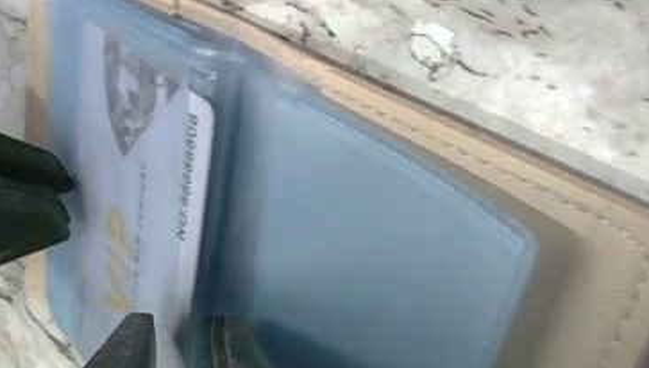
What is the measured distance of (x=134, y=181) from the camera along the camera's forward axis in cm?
15.9

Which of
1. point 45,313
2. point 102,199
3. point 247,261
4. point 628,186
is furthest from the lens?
point 45,313

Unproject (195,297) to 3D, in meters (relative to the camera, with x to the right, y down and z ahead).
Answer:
(-0.026, 0.022, 0.150)

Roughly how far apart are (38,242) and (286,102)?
7.5cm

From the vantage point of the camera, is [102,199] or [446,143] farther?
[102,199]

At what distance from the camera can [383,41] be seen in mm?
123

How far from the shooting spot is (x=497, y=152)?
0.358 ft

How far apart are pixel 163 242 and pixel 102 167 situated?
0.089 ft

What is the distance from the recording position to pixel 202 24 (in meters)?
0.152

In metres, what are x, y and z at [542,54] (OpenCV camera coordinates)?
(0.028, -0.017, 0.106)

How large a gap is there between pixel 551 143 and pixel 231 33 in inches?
2.59

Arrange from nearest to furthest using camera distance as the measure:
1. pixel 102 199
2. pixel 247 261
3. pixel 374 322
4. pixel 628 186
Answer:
pixel 628 186
pixel 374 322
pixel 247 261
pixel 102 199

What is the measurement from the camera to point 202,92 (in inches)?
5.44

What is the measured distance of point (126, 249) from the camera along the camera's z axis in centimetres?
16.7

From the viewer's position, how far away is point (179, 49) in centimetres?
14.2

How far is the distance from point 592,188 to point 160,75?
8.1 cm

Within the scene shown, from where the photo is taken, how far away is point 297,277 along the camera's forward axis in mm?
134

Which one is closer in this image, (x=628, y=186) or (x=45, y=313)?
(x=628, y=186)

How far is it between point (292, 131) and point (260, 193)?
14 millimetres

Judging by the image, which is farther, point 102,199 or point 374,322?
point 102,199

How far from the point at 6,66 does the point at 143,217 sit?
94 mm

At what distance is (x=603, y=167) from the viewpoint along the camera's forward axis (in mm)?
103

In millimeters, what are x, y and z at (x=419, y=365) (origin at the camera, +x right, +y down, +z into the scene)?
(14, 27, 117)
